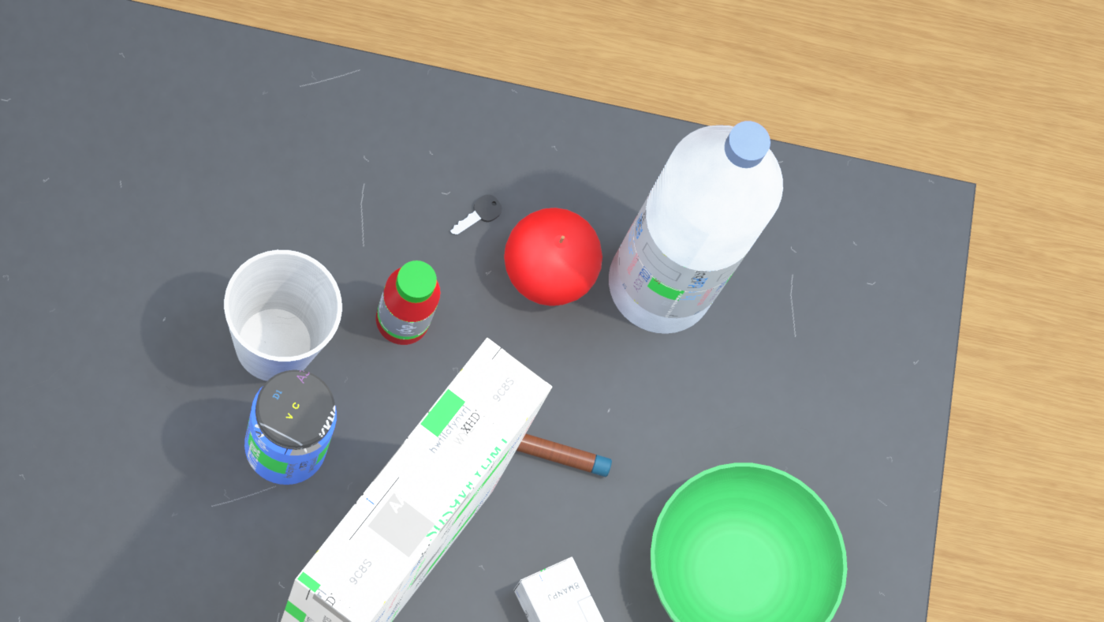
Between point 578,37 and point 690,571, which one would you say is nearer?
point 690,571

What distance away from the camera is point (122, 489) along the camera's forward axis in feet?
6.80

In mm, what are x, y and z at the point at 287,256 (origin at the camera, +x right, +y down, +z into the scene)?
(-203, -41, 2058)

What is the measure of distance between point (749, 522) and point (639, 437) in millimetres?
111

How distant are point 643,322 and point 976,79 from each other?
111.5cm

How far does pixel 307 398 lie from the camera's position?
6.579 ft

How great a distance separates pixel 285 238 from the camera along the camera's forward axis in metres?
2.16

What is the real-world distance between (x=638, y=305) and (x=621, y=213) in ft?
0.33

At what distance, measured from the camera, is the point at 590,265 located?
2.13m

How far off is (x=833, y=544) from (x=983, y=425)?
950 mm

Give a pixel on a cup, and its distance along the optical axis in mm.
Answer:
[281,312], 2136 mm

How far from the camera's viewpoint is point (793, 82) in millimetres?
3124

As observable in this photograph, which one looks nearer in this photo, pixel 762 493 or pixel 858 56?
pixel 762 493

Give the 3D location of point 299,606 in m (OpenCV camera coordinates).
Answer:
(-0.173, 0.202, 1.835)

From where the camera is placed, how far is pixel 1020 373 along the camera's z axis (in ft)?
10.02

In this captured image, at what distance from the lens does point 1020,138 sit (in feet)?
10.33

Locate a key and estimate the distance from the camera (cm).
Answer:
(479,213), 219.1 cm

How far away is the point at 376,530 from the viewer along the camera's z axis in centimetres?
180.0

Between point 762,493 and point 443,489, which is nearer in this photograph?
point 443,489
